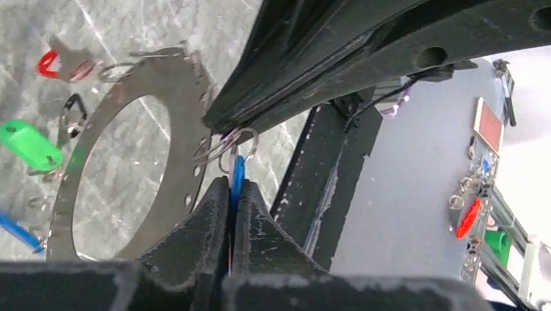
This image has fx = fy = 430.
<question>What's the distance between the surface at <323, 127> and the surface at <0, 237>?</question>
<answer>357 millimetres</answer>
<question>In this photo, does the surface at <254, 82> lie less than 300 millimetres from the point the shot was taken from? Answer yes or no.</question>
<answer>Yes</answer>
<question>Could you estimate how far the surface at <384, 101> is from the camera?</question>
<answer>618 millimetres</answer>
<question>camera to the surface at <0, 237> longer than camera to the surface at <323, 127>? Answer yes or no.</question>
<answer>No</answer>
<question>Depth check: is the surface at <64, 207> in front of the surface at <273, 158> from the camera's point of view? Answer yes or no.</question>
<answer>Yes</answer>
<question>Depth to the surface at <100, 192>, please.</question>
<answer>339 millimetres</answer>
